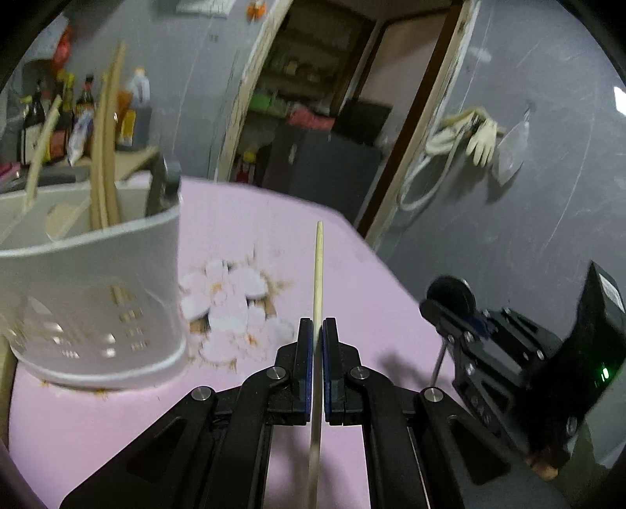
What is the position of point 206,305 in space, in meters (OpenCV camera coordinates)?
(-0.105, 0.040, 0.216)

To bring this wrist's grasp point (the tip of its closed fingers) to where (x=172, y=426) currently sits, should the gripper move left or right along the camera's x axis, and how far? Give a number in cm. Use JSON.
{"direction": "left", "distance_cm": 4.3}

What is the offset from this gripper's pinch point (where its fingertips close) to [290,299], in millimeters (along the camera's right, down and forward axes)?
(-27, 5, 140)

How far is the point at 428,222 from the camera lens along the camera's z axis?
37.53 inches

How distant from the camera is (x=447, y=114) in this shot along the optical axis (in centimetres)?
76.4

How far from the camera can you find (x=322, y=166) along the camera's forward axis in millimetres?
1168

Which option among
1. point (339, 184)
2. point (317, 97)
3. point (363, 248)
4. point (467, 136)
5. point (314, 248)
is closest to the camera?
point (314, 248)

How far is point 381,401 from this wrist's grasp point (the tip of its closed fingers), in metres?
0.069

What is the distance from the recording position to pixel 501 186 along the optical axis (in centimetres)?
62.9

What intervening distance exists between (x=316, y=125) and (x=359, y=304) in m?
1.653

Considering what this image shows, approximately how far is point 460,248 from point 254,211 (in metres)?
0.775

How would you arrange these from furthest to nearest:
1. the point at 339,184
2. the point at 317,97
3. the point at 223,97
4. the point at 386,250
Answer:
the point at 317,97 > the point at 339,184 > the point at 386,250 > the point at 223,97

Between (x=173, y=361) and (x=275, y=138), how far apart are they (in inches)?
62.16

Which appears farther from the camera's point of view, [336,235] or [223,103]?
[223,103]

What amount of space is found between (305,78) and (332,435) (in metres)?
2.168

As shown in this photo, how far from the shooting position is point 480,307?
0.699 m

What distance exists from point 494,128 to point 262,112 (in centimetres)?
161.7

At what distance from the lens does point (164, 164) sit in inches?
3.43

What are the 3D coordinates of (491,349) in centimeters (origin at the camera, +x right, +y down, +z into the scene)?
(59.9, 28.7, 61.2)

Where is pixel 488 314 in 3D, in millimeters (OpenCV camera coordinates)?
(145, 42, 159)

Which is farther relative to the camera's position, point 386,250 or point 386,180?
point 386,250

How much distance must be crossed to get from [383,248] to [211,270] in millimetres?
991

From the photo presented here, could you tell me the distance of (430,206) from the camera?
0.940 meters

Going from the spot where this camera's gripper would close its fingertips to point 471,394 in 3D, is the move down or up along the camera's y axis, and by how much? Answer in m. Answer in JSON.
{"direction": "down", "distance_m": 0.043}

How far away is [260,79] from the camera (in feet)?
4.731

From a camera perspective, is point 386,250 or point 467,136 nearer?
point 467,136

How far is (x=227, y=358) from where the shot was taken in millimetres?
180
